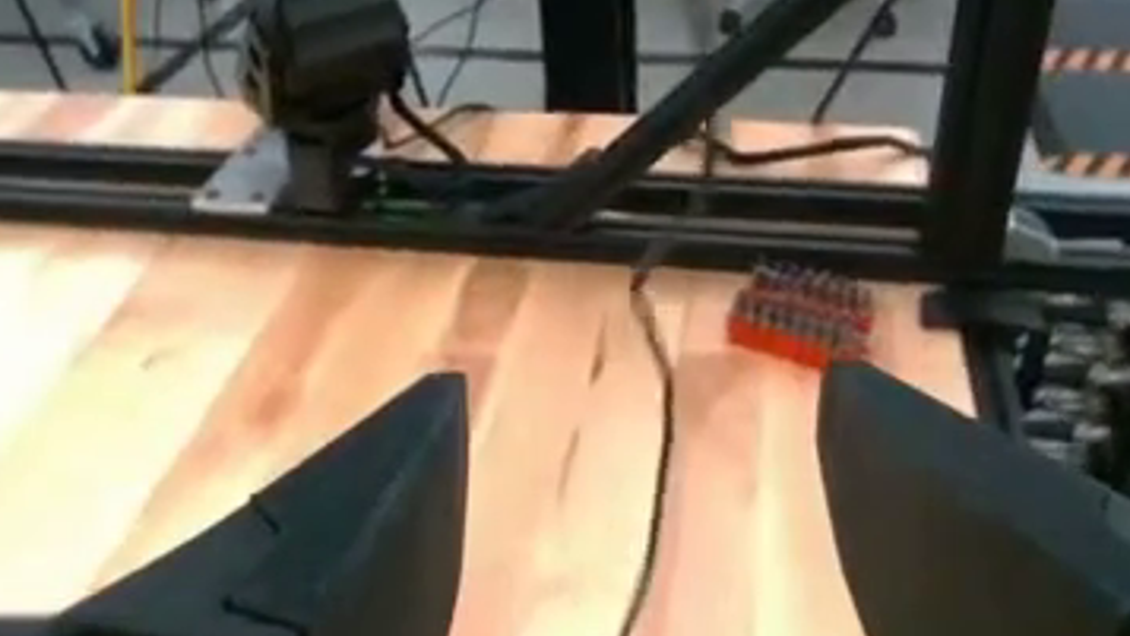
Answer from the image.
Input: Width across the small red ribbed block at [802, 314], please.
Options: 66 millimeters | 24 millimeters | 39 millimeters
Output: 66 millimeters
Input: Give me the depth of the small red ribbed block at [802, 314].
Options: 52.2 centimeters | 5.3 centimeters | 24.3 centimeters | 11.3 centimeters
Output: 52.2 centimeters
